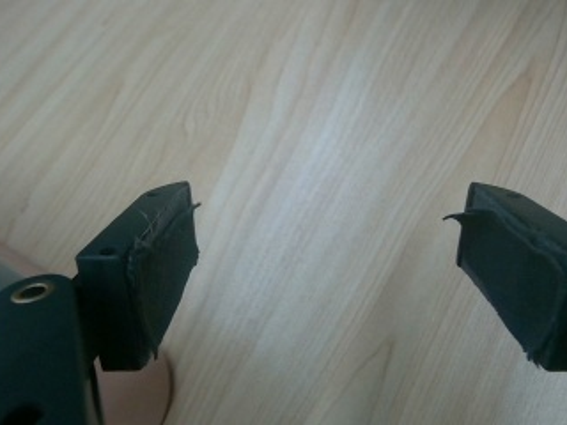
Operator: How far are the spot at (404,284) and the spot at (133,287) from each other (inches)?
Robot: 4.6 in
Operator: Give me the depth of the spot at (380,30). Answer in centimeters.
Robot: 21.8 cm
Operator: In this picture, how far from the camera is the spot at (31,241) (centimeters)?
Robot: 23.4 cm
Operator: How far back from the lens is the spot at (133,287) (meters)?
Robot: 0.072 m
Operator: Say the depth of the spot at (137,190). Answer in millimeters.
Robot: 225 mm
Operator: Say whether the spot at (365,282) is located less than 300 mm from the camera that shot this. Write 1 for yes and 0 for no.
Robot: 1
